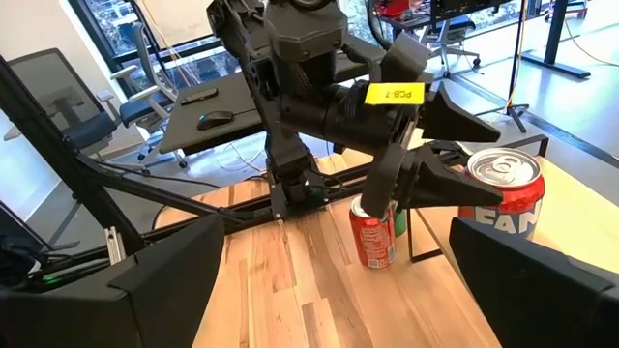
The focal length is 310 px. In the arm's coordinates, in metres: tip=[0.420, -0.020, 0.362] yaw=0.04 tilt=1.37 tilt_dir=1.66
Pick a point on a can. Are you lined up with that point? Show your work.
Can: at (372, 228)
Spot straight below the gripper: below the picture
Offset right in the picture ≈ 0.017 m
Offset up in the picture ≈ 0.267 m
Picture right, in the arm's axes = (cos(yaw), sin(yaw)) = (cos(0.04), sin(0.04)) = (0.999, 0.040)
Picture up, in the arm's axes = (-sin(yaw), cos(yaw)) = (-0.040, 0.999)
Move = offset right × picture right + offset up × picture up = 0.017 × (0.999, 0.040) + 0.267 × (-0.040, 0.999) = (0.006, 0.267) m
New position = tip + move = (0.420, -0.020) + (0.006, 0.267) = (0.426, 0.247) m
Length of the move = √(0.006² + 0.267²) = 0.267 m
Lined up (within 0.02 m)? 0.267 ≥ 0.02, so no
